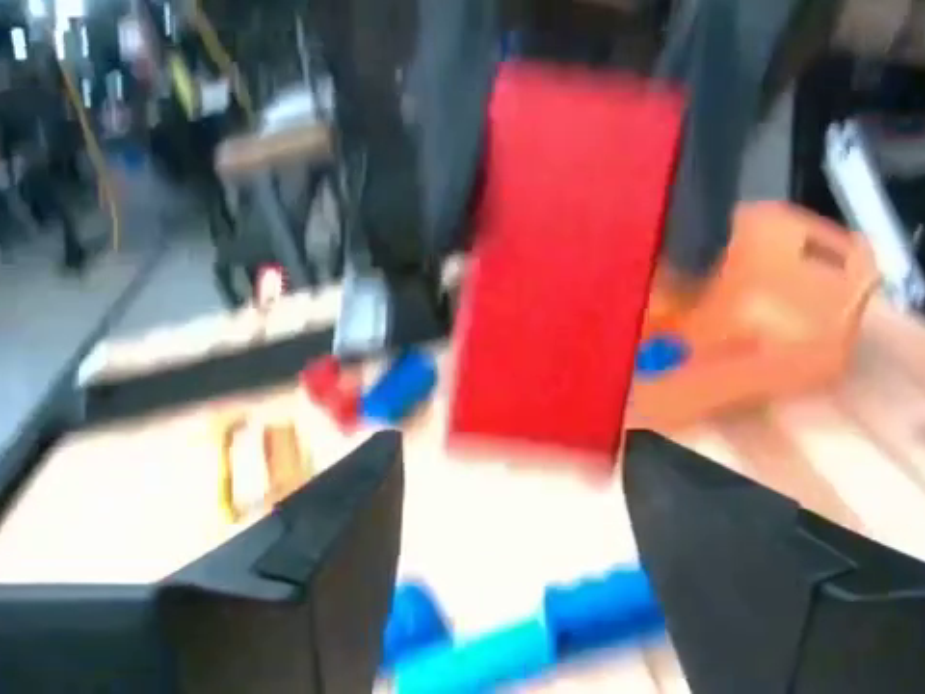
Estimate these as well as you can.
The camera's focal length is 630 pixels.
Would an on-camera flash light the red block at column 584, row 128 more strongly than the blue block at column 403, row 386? yes
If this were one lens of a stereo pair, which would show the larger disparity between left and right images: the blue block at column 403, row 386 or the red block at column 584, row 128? the red block
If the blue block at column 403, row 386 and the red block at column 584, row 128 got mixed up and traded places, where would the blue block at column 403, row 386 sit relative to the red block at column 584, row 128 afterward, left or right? right
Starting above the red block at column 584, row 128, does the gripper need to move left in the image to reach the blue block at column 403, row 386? yes
